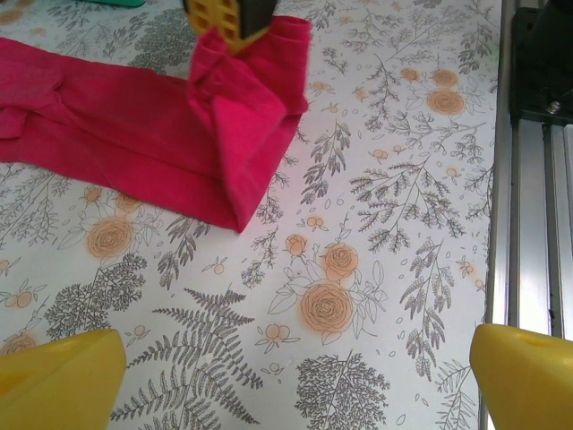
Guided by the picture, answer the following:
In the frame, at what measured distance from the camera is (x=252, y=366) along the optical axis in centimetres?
24.3

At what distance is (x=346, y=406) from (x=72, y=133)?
356mm

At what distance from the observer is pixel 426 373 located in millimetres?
237

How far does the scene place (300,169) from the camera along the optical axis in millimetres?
332

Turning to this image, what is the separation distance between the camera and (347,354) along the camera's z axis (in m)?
0.245

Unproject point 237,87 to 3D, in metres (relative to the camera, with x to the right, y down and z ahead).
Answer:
(-0.037, -0.093, 0.251)

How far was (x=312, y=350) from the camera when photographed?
247 millimetres

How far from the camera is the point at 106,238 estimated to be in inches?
11.83

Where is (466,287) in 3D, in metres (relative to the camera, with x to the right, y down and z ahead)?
(0.136, 0.055, 0.266)

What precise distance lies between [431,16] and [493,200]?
0.956 ft

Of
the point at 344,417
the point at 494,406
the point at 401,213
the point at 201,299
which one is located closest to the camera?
the point at 494,406

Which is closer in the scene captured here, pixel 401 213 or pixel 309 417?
pixel 309 417

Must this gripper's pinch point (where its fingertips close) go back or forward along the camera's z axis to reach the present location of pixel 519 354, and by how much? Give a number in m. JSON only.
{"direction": "back", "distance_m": 0.019}

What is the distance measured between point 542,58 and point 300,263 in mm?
351

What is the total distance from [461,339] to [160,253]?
0.792 feet

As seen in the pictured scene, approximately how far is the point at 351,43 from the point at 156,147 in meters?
0.272

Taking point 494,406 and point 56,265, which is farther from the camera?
point 56,265

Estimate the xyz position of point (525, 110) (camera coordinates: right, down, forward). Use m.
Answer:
(0.239, -0.106, 0.349)

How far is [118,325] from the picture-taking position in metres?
0.261

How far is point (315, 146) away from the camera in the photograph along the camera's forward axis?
347 mm

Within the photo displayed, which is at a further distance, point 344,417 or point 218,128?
point 218,128

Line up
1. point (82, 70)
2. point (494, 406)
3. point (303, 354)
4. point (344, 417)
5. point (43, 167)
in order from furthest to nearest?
point (82, 70) → point (43, 167) → point (303, 354) → point (344, 417) → point (494, 406)

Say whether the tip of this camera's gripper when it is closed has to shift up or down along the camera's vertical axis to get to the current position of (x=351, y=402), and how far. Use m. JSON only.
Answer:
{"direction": "down", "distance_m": 0.089}

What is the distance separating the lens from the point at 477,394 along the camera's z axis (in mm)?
228

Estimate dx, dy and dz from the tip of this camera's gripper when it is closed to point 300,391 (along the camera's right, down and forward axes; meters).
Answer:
(0.005, 0.084, 0.140)

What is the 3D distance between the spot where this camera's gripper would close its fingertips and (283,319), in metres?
0.171

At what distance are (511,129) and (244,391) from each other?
0.348 m
